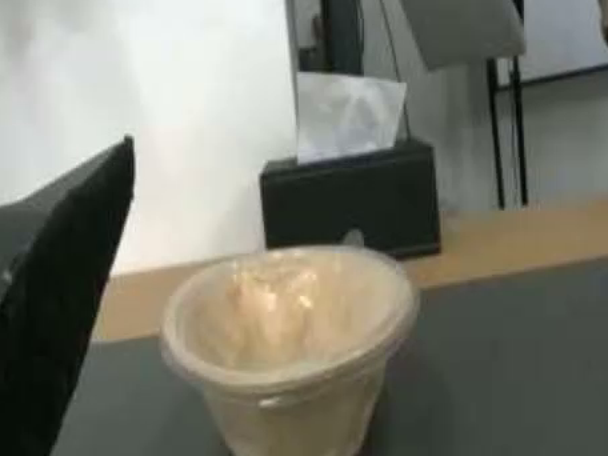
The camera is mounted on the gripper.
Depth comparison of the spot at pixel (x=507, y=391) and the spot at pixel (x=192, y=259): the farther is the spot at pixel (x=192, y=259).
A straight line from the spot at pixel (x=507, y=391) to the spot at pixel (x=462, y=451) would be 6.9 centimeters long.
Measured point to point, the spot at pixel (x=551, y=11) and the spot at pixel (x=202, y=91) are 226.2 centimeters apart.
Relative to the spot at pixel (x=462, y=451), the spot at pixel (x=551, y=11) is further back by 234.2 centimeters.
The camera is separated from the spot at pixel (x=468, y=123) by 297.7 centimeters.
